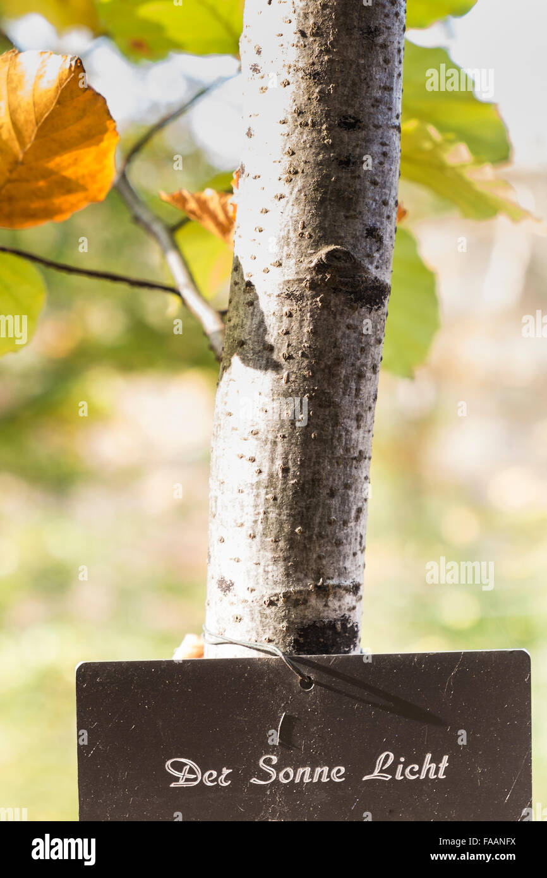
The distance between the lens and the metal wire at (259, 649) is 23 cm.
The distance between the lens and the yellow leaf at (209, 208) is 27 cm.
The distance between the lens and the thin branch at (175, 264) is 28 cm.
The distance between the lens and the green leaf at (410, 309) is 32 cm.
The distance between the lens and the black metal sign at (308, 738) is 23 cm.
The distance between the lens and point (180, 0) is 30 cm.
